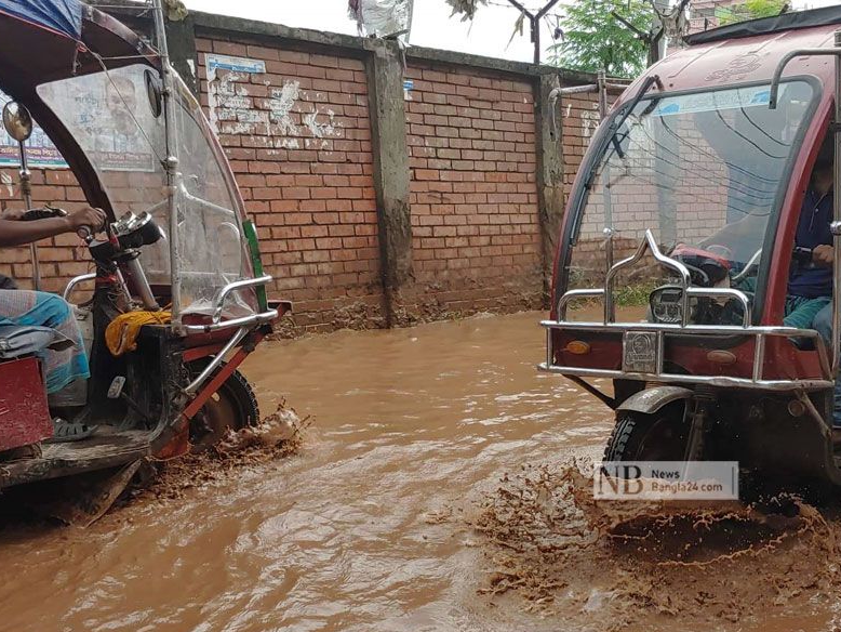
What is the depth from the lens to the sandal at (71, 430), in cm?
434.8
